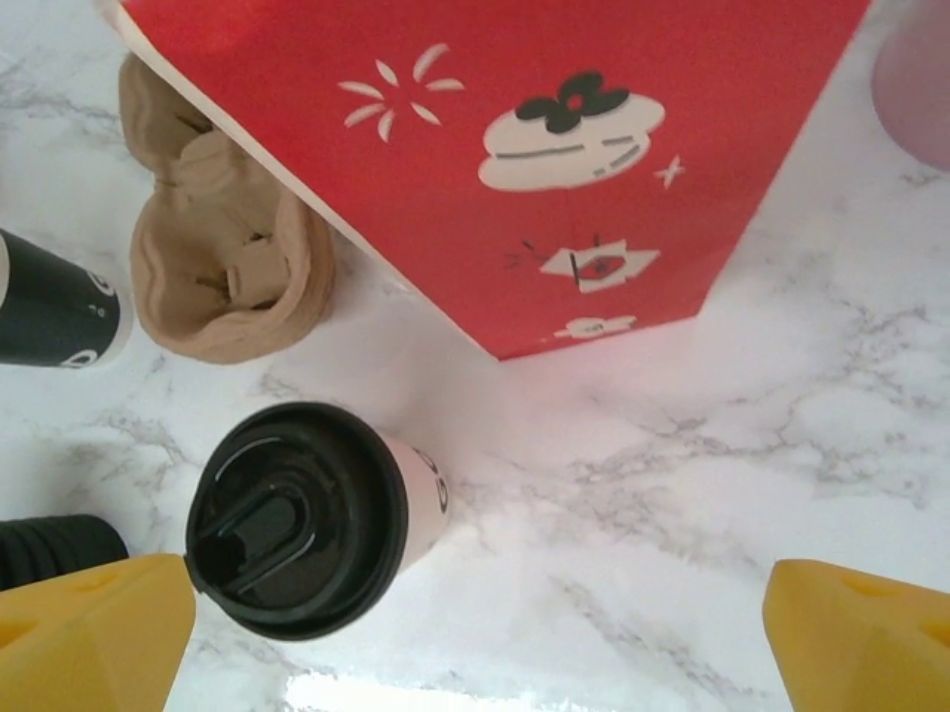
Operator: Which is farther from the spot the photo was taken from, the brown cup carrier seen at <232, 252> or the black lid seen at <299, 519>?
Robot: The more distant is the brown cup carrier.
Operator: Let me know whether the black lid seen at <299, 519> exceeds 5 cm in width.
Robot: yes
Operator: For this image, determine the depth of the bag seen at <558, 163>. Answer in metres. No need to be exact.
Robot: 0.13 m or so.
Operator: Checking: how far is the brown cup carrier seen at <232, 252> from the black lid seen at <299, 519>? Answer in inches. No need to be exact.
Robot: Straight line: 8 in.
